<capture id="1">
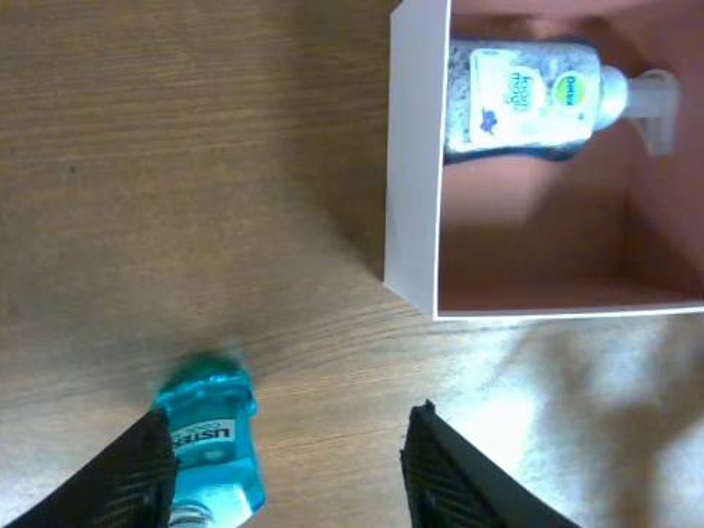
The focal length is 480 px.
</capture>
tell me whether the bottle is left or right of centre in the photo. right
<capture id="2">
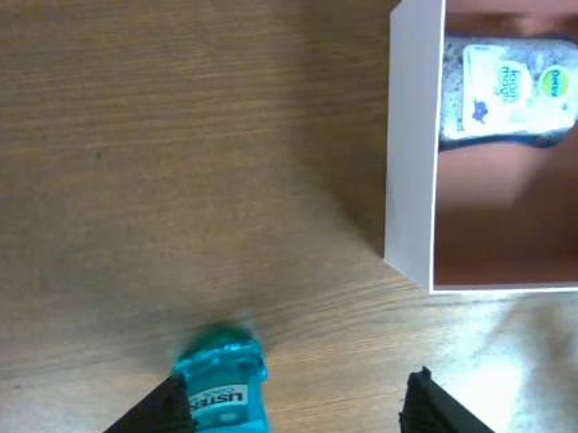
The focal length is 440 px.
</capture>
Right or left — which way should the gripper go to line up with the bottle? right
